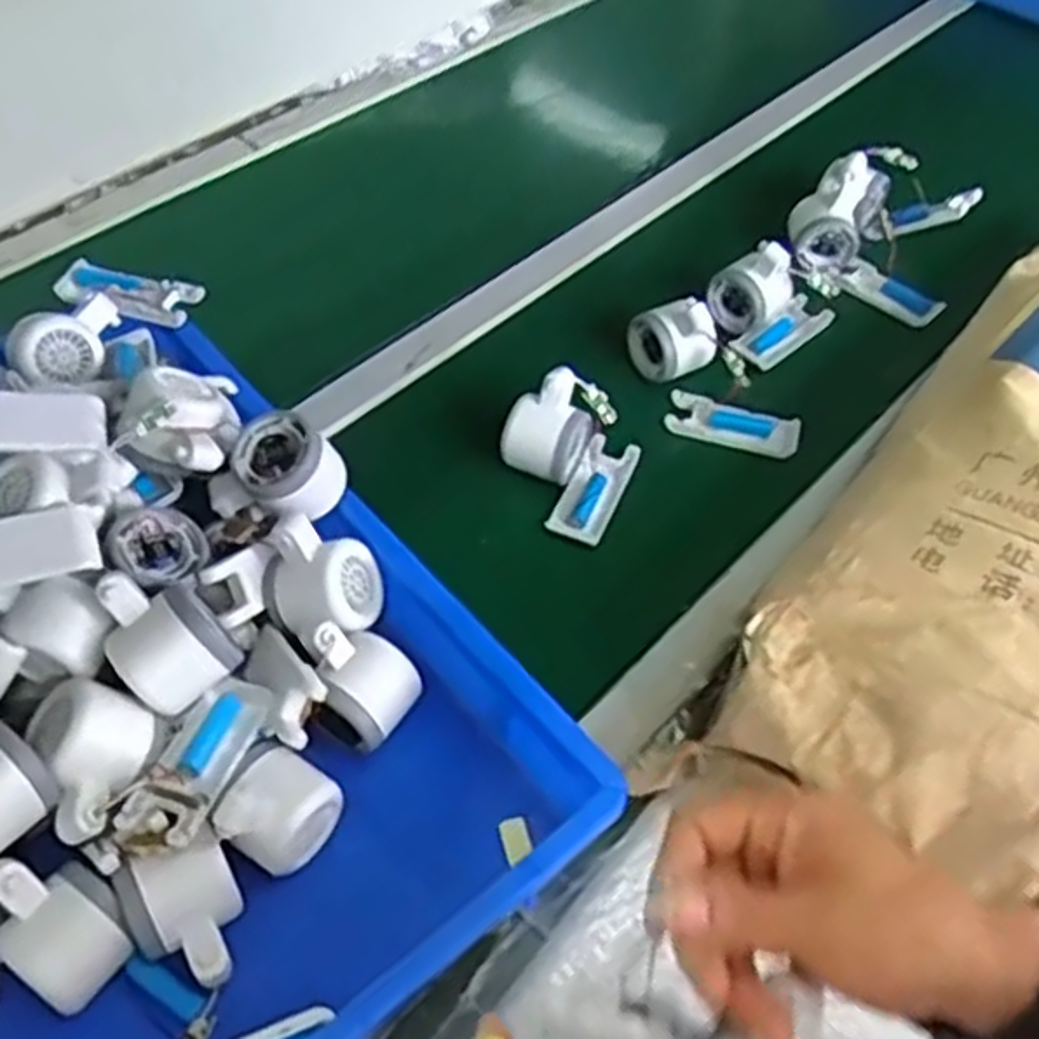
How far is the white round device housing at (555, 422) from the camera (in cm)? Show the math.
Edges: (590, 382), (519, 472)
True span ≈ 8.7 cm
Span in pixels = √((590 − 519)² + (472 − 382)²) = 115 px
Focal length ≈ 1030 px
Depth = focal length × true span / span in pixels = 1030 × 8.7 / 115 = 77.9 cm
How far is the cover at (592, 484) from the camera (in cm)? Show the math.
Edges: (631, 444), (581, 544)
True span ≈ 8.5 cm
Span in pixels = √((631 − 581)² + (544 − 444)²) = 112 px
Depth = focal length × true span / span in pixels = 1030 × 8.5 / 112 = 78.2 cm
